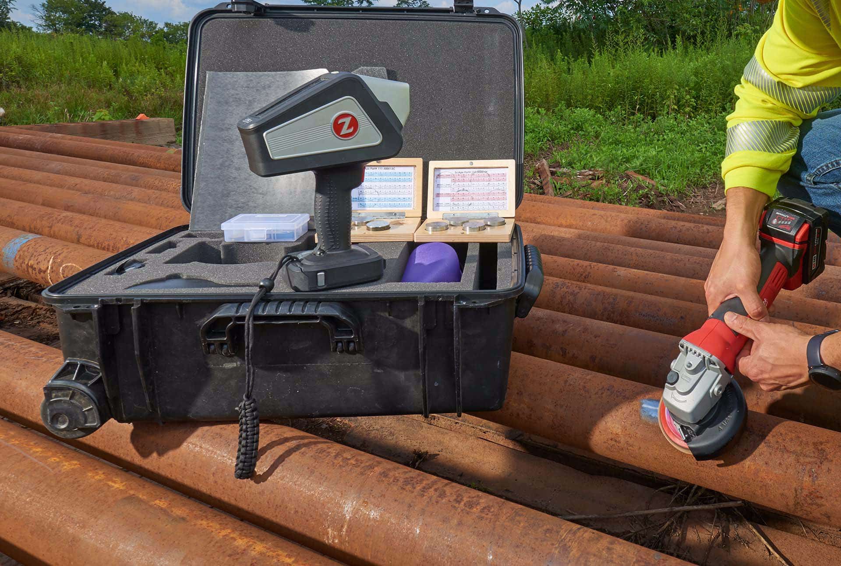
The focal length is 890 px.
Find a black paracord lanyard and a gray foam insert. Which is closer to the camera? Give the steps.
Black paracord lanyard: pixel (247, 398), depth ≈ 93.5 cm
Gray foam insert: pixel (258, 265), depth ≈ 110.4 cm
Comparison: 93.5 < 110.4
Closer to the camera: black paracord lanyard
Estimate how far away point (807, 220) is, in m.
1.038
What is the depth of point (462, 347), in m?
0.970
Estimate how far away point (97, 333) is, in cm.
94.9
